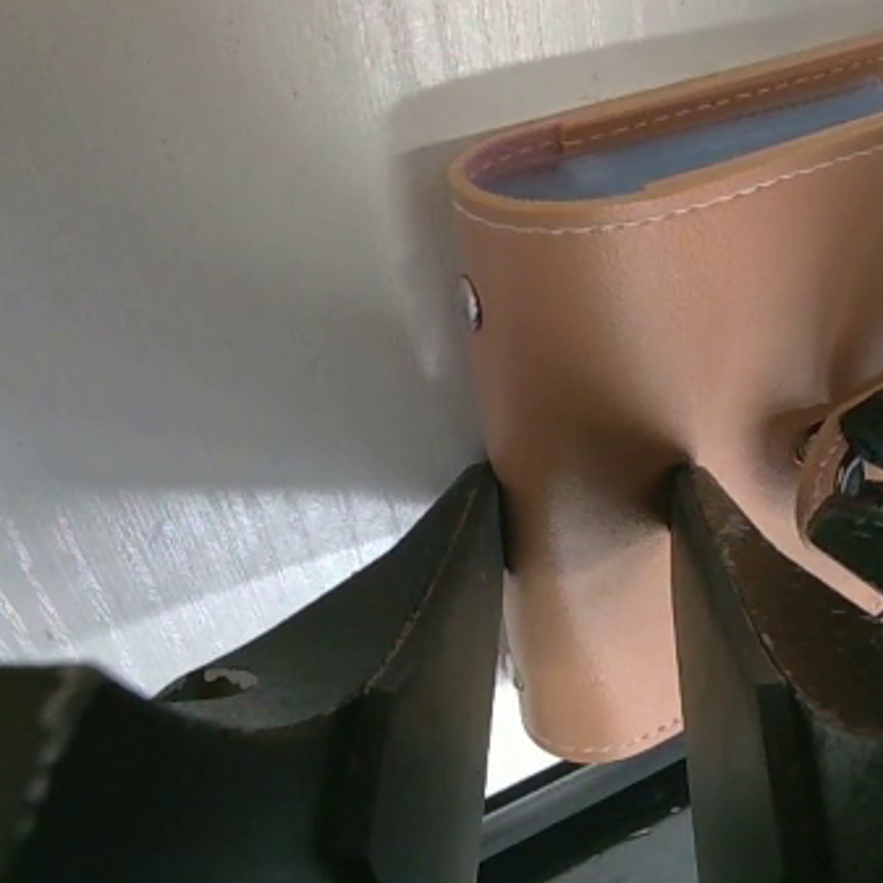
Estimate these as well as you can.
**Should the end effector go left or right so it's aligned with the card holder at pixel column 711, row 258?**
Right

